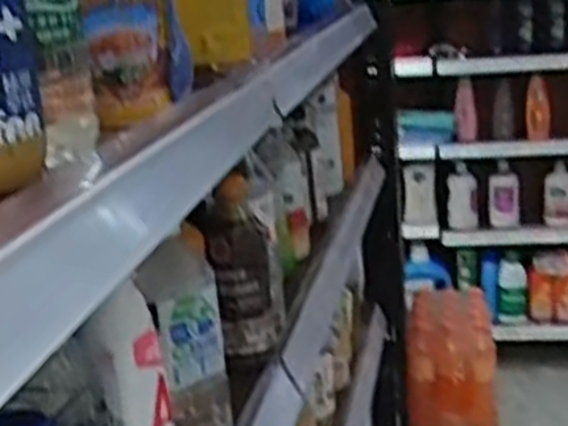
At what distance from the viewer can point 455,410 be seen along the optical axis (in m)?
2.10

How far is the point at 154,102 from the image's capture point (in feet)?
2.00

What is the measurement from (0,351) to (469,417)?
1888 mm

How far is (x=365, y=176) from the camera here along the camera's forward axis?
5.920ft

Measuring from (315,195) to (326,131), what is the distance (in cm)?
16.9

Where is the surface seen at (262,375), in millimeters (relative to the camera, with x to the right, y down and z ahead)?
(-19, 151, 875)

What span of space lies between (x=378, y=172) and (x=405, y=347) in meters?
0.45

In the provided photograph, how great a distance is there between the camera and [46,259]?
38.9cm

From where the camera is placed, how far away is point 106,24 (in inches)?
23.48

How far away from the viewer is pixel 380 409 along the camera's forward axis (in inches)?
80.12

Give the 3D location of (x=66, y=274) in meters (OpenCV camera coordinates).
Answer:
(-0.091, 0.026, 0.395)

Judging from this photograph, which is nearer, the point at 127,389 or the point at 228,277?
the point at 127,389

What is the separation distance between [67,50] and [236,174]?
1.165 feet

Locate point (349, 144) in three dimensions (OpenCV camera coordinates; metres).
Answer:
(0.115, -0.119, 1.619)

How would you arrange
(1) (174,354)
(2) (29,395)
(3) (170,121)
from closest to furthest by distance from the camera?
(2) (29,395), (3) (170,121), (1) (174,354)

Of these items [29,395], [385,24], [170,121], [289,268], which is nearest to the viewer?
[29,395]

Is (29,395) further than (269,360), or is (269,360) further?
(269,360)

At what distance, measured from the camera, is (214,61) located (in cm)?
78.3

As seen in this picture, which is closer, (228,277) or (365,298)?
(228,277)

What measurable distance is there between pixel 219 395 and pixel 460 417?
4.796 feet

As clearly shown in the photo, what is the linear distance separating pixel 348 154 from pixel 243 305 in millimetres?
779

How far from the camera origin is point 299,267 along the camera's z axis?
1.17 meters

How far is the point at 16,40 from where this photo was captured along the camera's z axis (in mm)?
437
